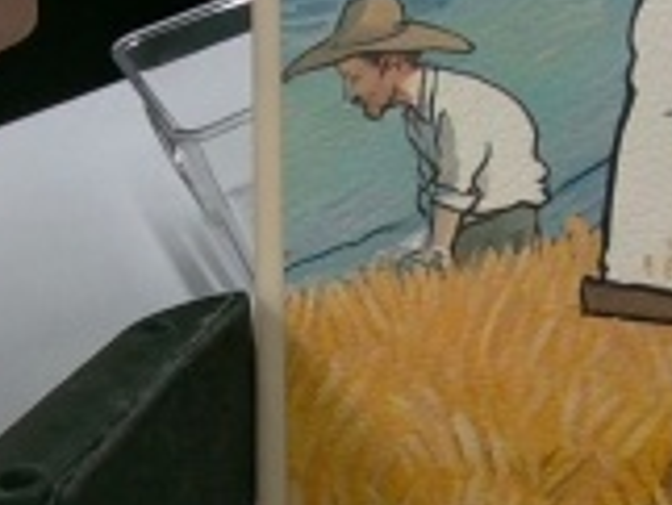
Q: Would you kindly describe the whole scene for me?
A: The right side is filled by an illustrated surface with a man in a hat and white shirt leaning over golden, grass-like strokes beneath a blue-green background. On the left, past a pale vertical edge, there is a clear, transparent object with a rim on a light grey surface. A dark, blocky object sits in the lower left corner, and the area at the top left is black.
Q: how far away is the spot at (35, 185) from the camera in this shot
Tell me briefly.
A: I'd estimate 0.446 m.
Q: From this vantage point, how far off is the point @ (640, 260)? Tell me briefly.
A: Looks like 0.084 m.
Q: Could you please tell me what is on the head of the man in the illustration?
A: A wide-brimmed tan hat
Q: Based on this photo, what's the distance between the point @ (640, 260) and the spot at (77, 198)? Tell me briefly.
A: Straight line: 0.368 m.
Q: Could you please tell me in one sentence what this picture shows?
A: It shows a close-up of an illustration of a man in a wide-brimmed hat bending over a golden field, with a clear, transparent object and a dark object on the left.
